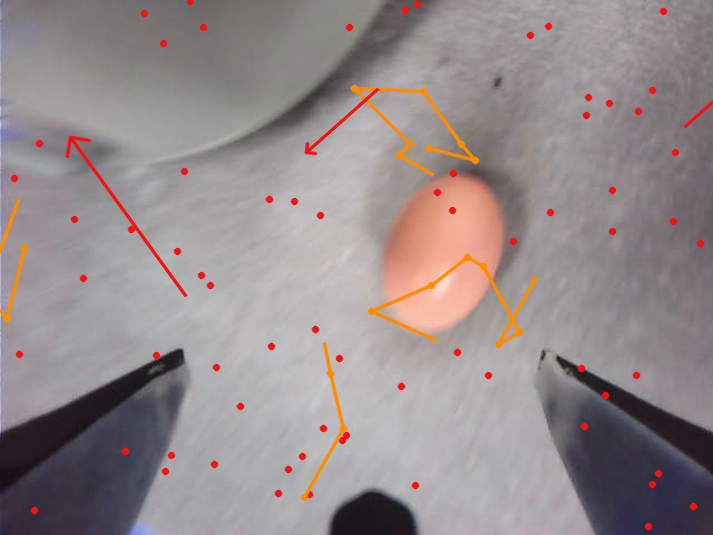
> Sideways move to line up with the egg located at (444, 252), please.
2.8 centimetres to the right
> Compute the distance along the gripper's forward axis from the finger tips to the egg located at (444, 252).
5.1 centimetres
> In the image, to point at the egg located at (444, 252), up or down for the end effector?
up
